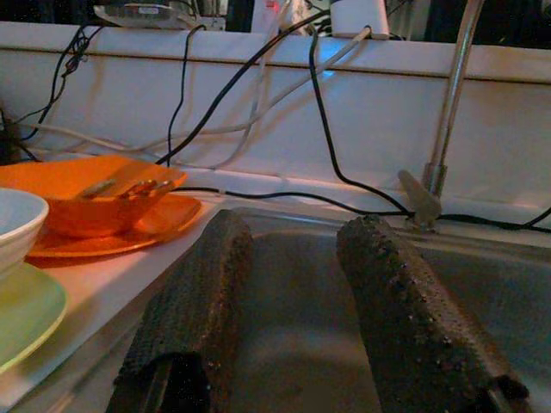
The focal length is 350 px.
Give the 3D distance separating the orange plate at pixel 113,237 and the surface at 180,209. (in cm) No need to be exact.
8

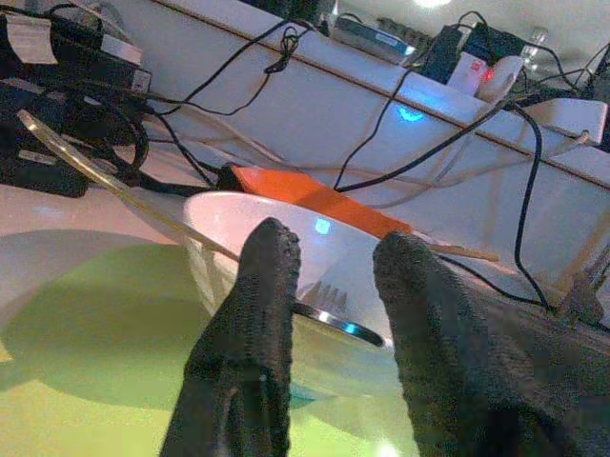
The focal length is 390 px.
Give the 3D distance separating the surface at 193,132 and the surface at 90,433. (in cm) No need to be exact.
49

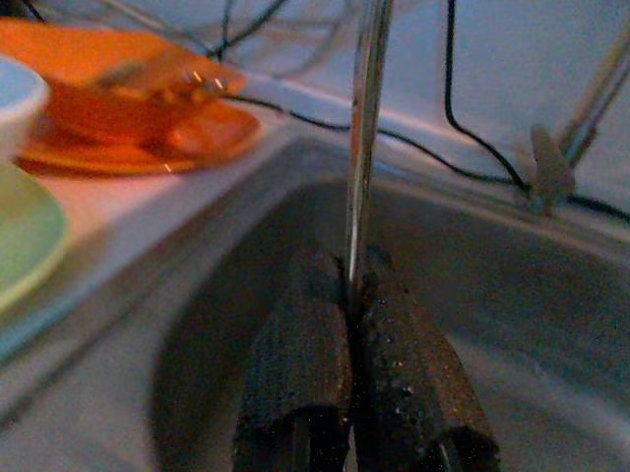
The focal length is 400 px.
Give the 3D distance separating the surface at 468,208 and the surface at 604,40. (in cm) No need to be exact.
20

